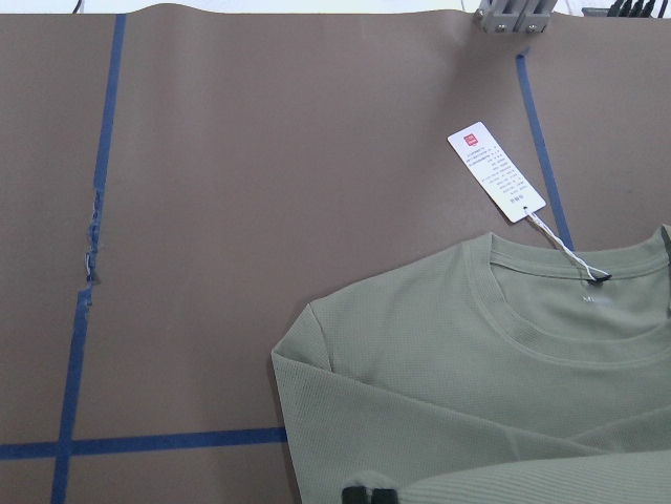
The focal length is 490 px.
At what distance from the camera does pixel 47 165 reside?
0.418m

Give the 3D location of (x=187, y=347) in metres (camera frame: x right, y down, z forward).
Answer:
(-0.112, 0.070, 0.368)

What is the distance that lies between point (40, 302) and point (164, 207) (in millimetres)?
118

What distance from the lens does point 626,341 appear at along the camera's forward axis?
388 millimetres

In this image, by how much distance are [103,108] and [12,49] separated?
0.383 feet

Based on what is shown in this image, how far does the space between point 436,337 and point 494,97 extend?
0.821 ft

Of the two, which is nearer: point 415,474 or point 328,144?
point 415,474

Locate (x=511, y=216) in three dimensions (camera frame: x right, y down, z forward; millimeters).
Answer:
(153, -33, 425)

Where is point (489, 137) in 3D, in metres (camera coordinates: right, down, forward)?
(0.143, -0.110, 0.457)

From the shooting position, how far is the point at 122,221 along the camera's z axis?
40.3cm

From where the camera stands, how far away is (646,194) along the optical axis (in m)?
0.445

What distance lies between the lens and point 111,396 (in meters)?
0.352

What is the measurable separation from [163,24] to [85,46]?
0.251 ft

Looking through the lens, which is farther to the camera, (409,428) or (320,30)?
(320,30)

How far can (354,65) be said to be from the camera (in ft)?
1.576

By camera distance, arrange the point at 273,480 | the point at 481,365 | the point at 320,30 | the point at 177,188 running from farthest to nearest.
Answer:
the point at 320,30, the point at 177,188, the point at 481,365, the point at 273,480

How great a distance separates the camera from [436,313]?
1.275ft

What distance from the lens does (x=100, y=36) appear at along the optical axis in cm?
47.4

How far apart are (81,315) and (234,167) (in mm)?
171

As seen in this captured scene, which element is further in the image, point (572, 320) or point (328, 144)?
point (328, 144)

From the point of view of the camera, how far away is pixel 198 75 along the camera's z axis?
0.464 metres

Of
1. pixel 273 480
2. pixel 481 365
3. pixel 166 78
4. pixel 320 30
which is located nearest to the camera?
pixel 273 480

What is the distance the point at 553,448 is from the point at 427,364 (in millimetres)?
106
